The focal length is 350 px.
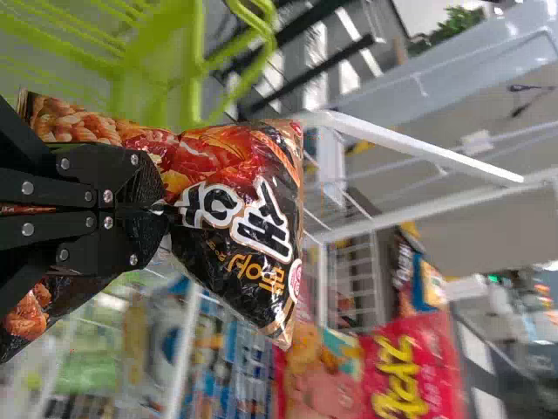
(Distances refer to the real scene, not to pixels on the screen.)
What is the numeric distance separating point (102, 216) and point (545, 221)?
1905 millimetres

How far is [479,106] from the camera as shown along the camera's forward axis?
1737mm

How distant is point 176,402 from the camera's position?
1.023 ft

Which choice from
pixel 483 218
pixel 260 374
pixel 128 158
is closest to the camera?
pixel 128 158

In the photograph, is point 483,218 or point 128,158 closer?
point 128,158

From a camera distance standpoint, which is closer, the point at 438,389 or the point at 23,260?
the point at 23,260

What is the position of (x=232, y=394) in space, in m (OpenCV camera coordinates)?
(-0.066, 0.246, 0.449)

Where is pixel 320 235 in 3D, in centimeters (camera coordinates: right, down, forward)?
(6.7, 4.9, 61.1)

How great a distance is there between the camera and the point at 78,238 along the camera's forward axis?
125 millimetres

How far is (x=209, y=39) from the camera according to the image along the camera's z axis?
2.103m

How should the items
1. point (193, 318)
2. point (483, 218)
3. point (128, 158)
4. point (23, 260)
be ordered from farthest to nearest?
point (483, 218), point (193, 318), point (128, 158), point (23, 260)

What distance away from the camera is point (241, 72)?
2.281m

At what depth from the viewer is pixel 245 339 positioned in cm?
47.7

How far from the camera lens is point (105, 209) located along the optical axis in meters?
0.137

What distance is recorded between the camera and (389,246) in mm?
1449

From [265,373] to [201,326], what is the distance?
0.363 ft

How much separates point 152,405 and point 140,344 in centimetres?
8.7

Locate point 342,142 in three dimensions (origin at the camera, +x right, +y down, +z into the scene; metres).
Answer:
(0.373, -0.407, 2.161)

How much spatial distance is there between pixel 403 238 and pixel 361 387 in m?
1.235

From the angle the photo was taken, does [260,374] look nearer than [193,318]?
No

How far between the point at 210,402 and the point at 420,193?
1.536m

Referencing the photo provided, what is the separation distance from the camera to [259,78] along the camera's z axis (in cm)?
247.5

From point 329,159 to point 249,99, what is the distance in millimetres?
749
